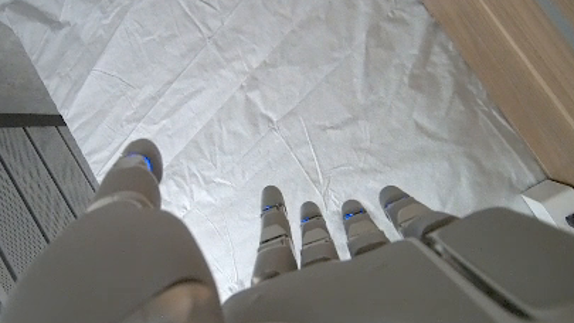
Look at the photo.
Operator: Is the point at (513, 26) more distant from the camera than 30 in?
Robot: No
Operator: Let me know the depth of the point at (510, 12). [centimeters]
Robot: About 42.2 cm
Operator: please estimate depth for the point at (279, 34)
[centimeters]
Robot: About 67.1 cm
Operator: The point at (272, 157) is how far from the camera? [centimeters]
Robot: About 68.4 cm
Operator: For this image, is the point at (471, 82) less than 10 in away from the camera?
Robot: No
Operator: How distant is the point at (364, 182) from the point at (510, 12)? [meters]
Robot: About 0.314 m
